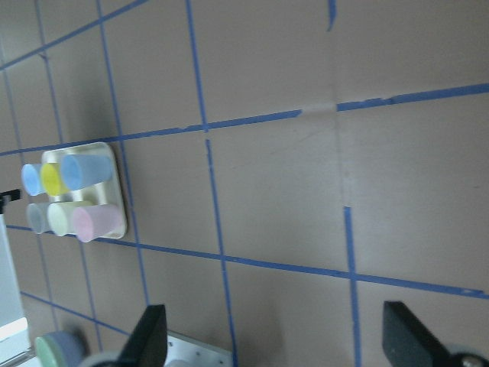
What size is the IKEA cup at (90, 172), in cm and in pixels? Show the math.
Real size ≈ 10.1 cm
Edges: (61, 172), (111, 172)
Apparent size = 111 - 61 = 50 px
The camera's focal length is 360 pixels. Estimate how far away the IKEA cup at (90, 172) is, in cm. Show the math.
Depth = focal length · real size / apparent size = 360 · 10.1 / 50 = 72.7 cm
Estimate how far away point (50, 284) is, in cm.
107.3
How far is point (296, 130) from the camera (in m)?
0.517
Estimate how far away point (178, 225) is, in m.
0.698
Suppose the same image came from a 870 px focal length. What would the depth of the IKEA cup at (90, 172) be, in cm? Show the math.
Depth = focal length · real size / apparent size = 870 · 10.1 / 50 = 175.7 cm
